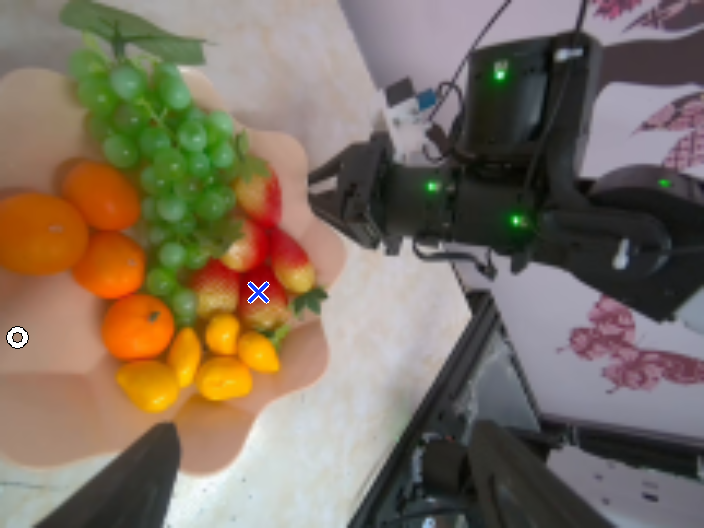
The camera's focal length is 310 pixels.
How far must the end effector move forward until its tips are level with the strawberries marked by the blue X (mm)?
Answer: 154 mm.
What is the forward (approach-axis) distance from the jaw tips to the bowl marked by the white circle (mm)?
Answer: 79 mm.
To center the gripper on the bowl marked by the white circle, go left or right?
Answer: Left.
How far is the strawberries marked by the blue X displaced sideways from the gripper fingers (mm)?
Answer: Left 50 mm.
